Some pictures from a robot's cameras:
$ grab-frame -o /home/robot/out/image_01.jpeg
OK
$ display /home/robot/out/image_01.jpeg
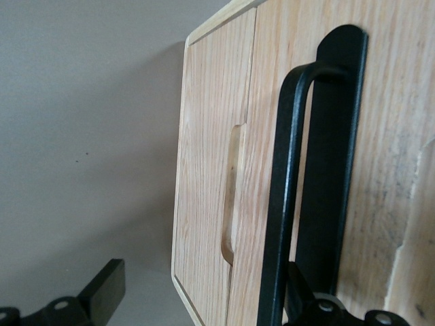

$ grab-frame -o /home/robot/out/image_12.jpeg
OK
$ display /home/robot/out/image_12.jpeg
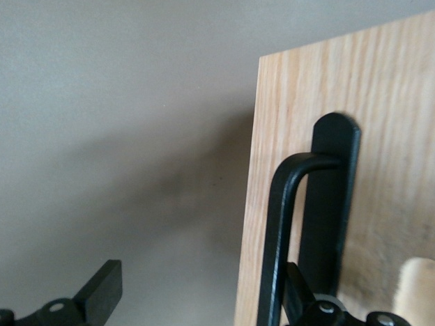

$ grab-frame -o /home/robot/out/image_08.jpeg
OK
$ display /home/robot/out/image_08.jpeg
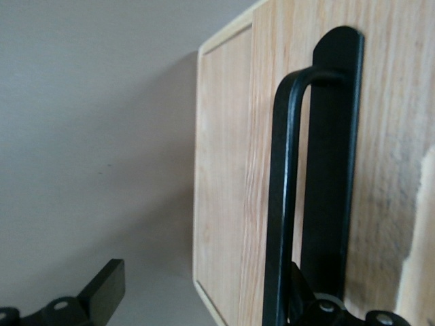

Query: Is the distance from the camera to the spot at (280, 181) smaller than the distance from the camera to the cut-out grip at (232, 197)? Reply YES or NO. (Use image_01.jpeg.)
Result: YES.
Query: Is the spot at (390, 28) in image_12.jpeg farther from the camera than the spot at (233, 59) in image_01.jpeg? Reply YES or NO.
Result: NO.
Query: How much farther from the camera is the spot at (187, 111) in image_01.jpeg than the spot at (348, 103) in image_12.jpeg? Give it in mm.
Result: 179 mm.
